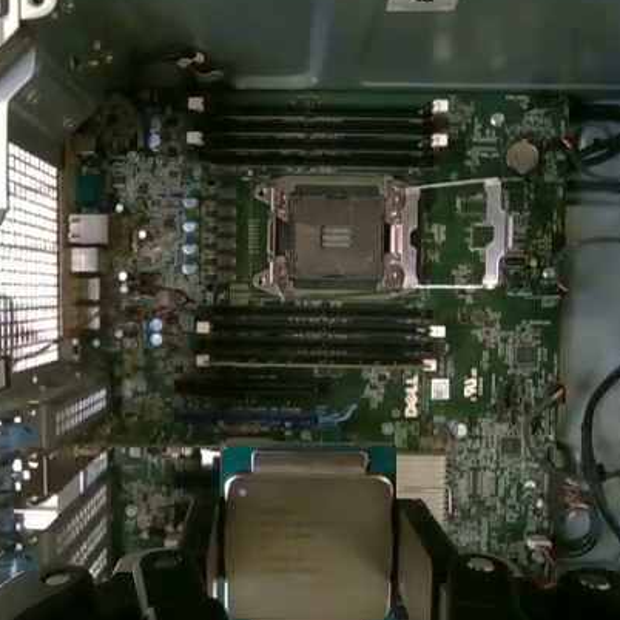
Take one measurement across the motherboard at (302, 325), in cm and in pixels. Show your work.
Physical size ≈ 30.1 cm
Edge pixels: (78, 320), (559, 332)
Size in the image = √((559 − 78)² + (332 − 320)²) = 481 px
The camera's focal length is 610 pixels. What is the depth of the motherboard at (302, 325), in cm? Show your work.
Depth = focal length × physical size / size in the image = 610 × 30.1 / 481 = 38.2 cm
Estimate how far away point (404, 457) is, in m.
0.38
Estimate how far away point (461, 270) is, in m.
0.38
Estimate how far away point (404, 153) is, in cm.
37.9
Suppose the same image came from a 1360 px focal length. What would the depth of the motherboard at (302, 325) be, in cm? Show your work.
Depth = focal length × physical size / size in the image = 1360 × 30.1 / 481 = 85.1 cm
